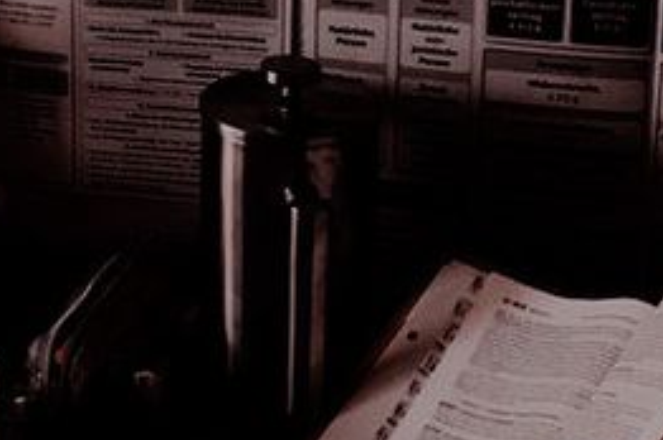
Width-wise, the metal thermos comes in at 0.07 m.
The physical length of the metal thermos comes to roughly 0.20 m.
Seen from the camera, the metal thermos lies at a depth of 1.60 m.
